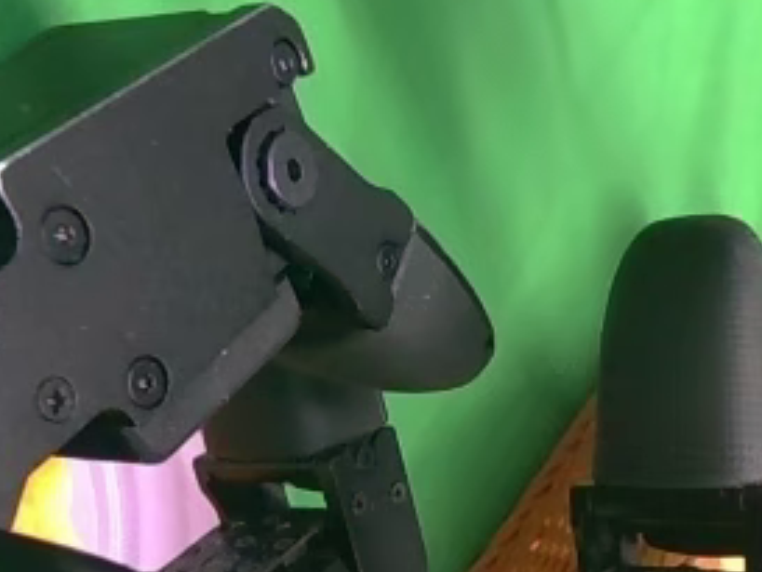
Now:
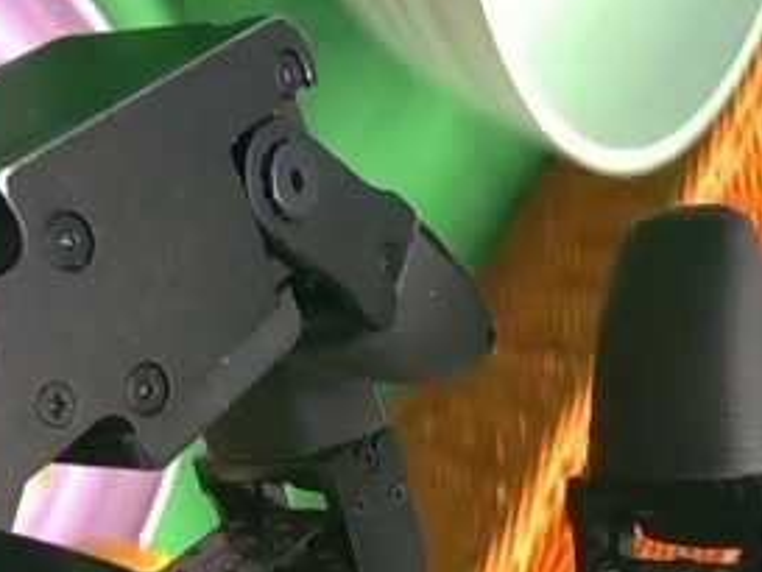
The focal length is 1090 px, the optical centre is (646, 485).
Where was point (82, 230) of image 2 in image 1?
on the gripper
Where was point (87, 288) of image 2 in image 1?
on the gripper
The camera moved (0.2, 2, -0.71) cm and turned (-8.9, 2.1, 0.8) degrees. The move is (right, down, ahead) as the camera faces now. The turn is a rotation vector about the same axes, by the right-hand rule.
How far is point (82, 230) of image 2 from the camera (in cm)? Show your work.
Match in image 1: it moves with the camera, so can't triangulate
Depth by eye ~ 9.0 cm
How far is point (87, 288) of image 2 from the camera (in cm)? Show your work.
Match in image 1: it moves with the camera, so can't triangulate
Depth by eye ~ 9.1 cm
